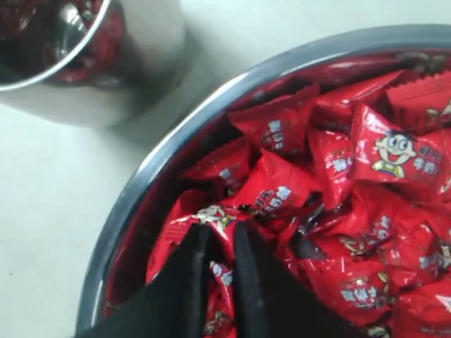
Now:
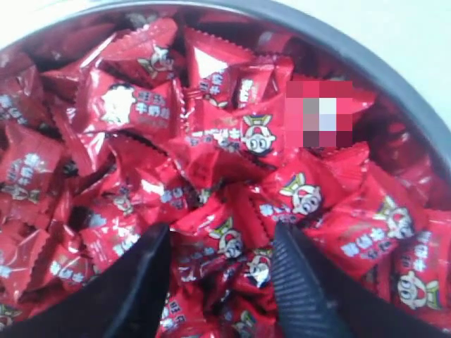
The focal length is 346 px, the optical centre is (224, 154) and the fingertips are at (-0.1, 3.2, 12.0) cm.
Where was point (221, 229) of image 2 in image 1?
out of view
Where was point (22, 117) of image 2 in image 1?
[282, 142]
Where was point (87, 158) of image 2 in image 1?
[332, 196]
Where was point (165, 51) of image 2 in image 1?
out of view
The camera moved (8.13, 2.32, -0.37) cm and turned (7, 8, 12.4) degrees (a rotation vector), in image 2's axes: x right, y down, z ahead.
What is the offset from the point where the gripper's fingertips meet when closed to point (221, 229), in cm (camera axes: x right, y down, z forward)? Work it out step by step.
Same point in image 1: out of view, so can't triangulate
Depth by eye: about 12.4 cm
Right of the camera = (x - centre x) * depth / focal length = (221 - 224) * 12.4 / 346 = -0.1 cm
Down from the camera = (y - centre y) * depth / focal length = (229 - 154) * 12.4 / 346 = 2.7 cm
From the fingertips = (right, down, depth) - fingertips = (-0.1, 2.7, 12.4) - (-0.1, 3.2, 12.0) = (0.0, -0.5, 0.4) cm
Between the fingers? maybe
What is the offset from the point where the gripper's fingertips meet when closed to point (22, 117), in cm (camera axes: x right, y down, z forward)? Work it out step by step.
Same point in image 1: (282, 142)
Lens distortion: small
With the camera's turn undone = (282, 142) rotated by (-7, -8, -12.4) degrees = (234, 177)
Parallax in x = 234 - 22 = 212 px
Pixels from centre = 234 - 224 = 10 px
Depth = (focal length * move right - pixels from centre * move ahead) / parallax = (346 * 8.13 - 10 * (-0.37)) / 212 = (2812.98 - (-3.7)) / 212 = 2816.68 / 212 = 13.3 cm
Right of the camera: about -7.6 cm
Down from the camera: about -1.4 cm
From the fingertips = (right, down, depth) - fingertips = (-7.6, -1.4, 13.3) - (-0.1, 3.2, 12.0) = (-7.5, -4.6, 1.3) cm
Between the fingers? no
